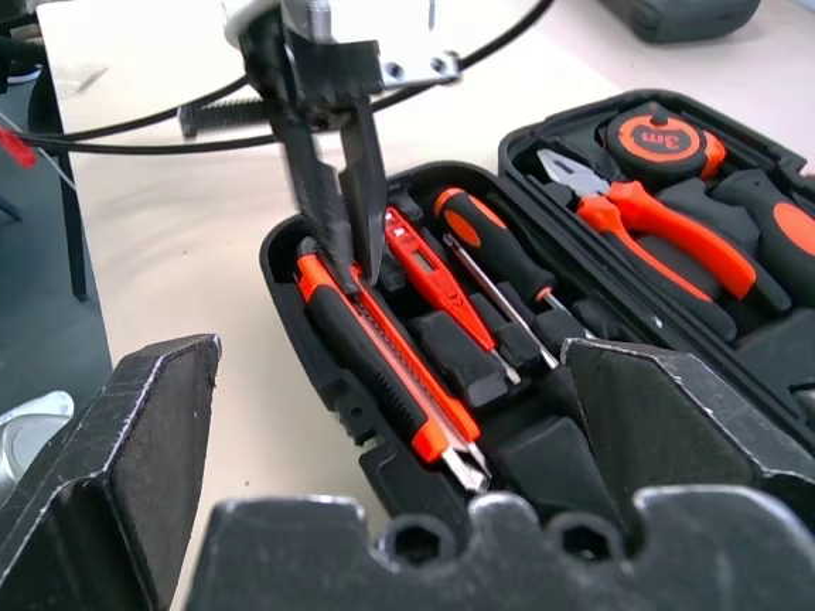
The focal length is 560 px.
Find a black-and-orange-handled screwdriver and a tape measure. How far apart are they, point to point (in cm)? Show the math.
Black-and-orange-handled screwdriver: pixel (788, 229), depth ≈ 26.8 cm
Tape measure: pixel (655, 147), depth ≈ 31.5 cm
Difference in the image plane ≈ 6.8 cm
Depth difference = 31.5 − 26.8 = 4.7 cm
Distance = √(difference in the image plane² + depth difference²) = √(6.8² + 4.7²) = 8.3 cm
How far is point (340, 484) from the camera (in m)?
0.24
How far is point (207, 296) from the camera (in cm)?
30.8
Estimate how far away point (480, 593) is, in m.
0.04
